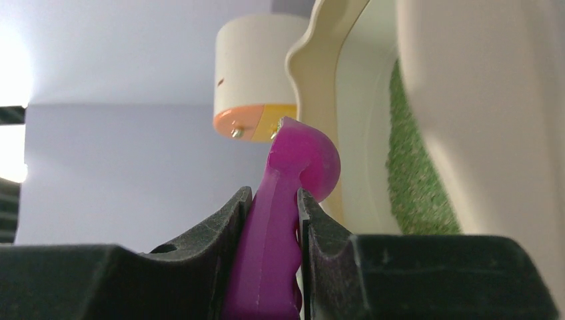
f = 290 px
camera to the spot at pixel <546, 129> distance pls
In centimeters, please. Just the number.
14.1
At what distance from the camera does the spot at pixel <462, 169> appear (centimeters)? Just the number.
14.3
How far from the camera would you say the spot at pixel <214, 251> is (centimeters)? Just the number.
7.1
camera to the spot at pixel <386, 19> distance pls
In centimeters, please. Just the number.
33.6
